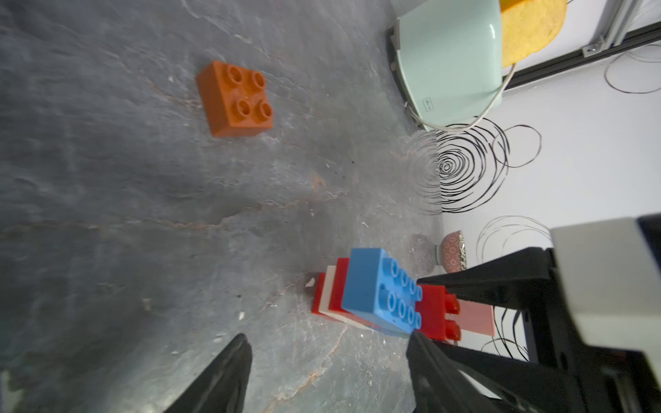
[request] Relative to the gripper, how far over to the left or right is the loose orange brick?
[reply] left 5.0 cm
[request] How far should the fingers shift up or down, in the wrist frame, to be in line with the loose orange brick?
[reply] up 8.1 cm
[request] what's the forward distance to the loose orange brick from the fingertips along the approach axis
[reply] 7.5 cm
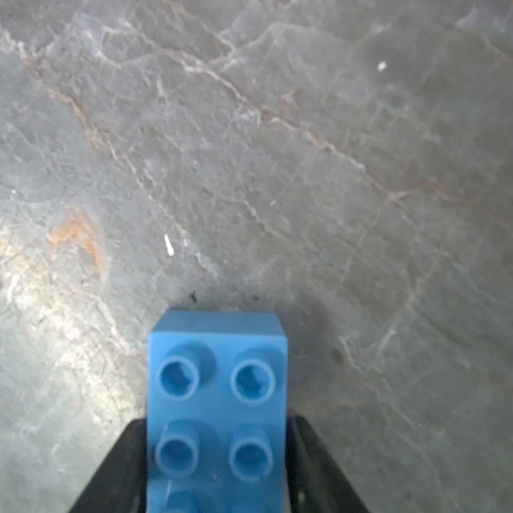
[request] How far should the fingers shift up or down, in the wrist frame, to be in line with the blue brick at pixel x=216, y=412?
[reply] up 2.1 cm
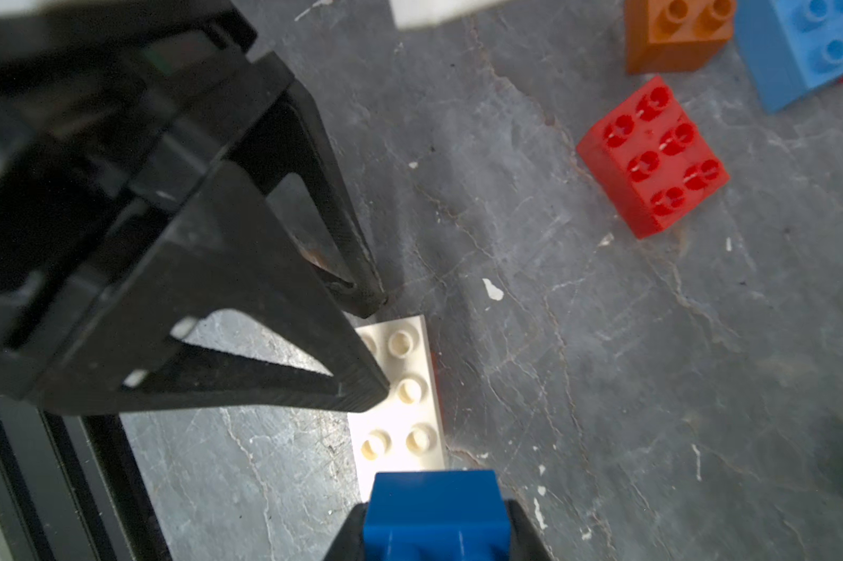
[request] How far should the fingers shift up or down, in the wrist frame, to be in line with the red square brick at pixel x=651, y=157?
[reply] up 7.8 cm
